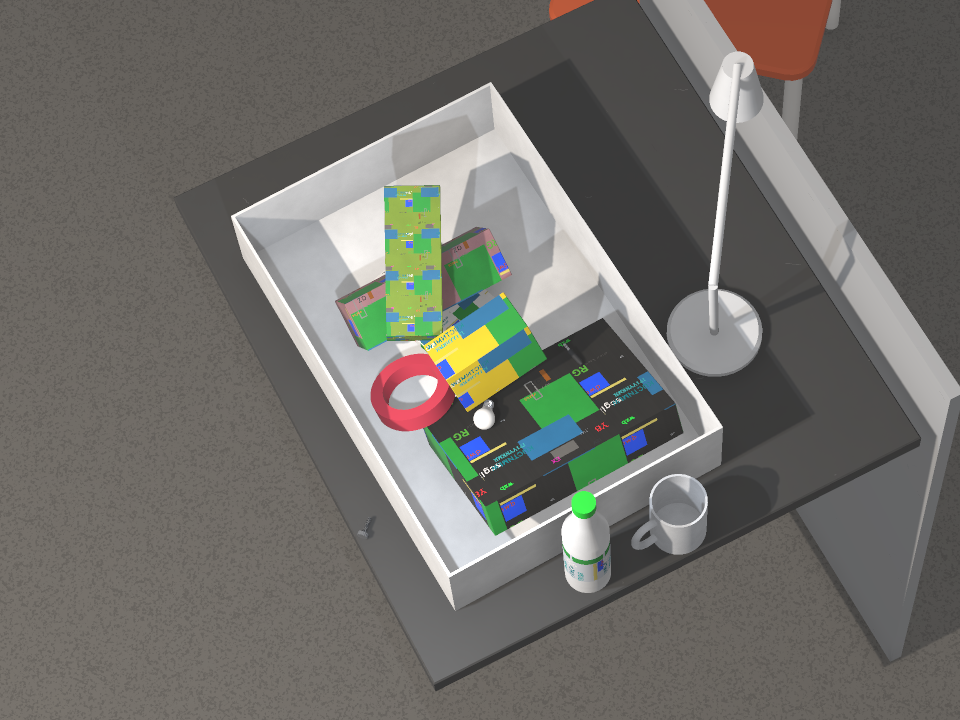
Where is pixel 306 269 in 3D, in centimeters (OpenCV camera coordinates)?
(-23.8, -12.4, 375.6)

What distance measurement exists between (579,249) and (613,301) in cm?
9.0

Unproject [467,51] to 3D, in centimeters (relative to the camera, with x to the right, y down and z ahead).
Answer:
(-2.3, -55.6, 494.6)

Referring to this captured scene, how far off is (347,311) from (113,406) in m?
1.158

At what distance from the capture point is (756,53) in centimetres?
437.3

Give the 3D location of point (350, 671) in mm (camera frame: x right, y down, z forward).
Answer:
(-210, 505, 4449)

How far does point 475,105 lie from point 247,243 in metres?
0.375

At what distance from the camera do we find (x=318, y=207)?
12.332ft

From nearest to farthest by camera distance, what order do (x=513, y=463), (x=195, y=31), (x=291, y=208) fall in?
(x=513, y=463), (x=291, y=208), (x=195, y=31)

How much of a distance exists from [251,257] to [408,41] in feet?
4.485

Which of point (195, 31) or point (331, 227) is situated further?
point (195, 31)

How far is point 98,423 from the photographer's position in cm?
466.8

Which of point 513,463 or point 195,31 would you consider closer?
point 513,463

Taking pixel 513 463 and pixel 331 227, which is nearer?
pixel 513 463

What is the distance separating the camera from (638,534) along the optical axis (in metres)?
3.482

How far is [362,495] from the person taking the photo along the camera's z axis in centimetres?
360.9

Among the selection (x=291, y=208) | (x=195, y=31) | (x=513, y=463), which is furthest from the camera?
(x=195, y=31)

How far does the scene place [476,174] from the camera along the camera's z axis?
3805 millimetres

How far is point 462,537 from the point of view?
3572 millimetres

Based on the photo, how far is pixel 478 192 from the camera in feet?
12.442

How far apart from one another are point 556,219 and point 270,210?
39.2cm

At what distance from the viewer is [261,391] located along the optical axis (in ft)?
15.342

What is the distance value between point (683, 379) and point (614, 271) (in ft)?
0.573
